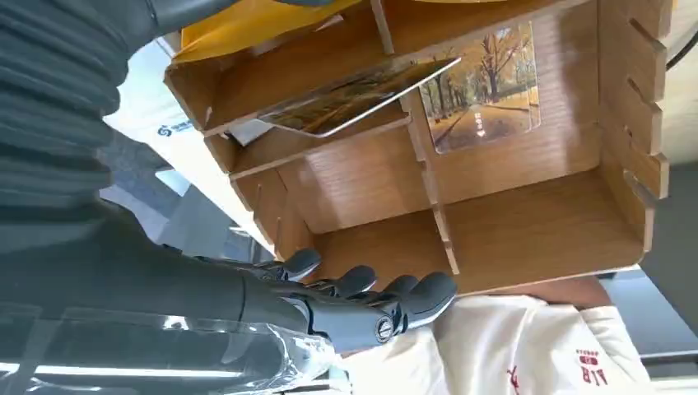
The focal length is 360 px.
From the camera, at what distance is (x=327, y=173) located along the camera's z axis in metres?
0.23

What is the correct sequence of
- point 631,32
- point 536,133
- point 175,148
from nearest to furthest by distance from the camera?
point 631,32, point 536,133, point 175,148

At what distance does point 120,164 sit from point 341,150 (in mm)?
1546

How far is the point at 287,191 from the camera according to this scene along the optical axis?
0.786 feet

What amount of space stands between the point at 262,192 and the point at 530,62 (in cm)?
15.9

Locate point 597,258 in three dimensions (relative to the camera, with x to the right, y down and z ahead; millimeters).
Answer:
(137, 33, 196)

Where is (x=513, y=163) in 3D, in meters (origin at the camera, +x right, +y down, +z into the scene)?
(0.101, -0.023, 0.220)

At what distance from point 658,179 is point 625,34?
66 mm

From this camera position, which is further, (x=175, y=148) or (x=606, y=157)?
(x=175, y=148)

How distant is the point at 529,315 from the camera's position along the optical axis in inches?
27.00

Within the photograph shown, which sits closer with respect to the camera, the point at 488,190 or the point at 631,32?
the point at 631,32

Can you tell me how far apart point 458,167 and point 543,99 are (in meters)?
0.06

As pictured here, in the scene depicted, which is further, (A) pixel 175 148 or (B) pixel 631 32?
(A) pixel 175 148

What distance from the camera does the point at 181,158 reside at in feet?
1.01

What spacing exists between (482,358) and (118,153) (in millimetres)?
1454

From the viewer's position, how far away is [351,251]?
0.816ft

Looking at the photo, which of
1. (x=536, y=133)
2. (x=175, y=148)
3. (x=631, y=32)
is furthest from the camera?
(x=175, y=148)

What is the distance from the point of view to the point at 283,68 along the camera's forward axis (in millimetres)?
168

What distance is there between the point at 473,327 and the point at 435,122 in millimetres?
595

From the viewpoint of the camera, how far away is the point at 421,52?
0.14 meters

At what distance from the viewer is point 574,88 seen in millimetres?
188

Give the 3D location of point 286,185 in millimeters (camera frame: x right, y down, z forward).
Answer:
(-43, -10, 239)

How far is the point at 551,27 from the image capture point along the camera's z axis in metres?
0.17
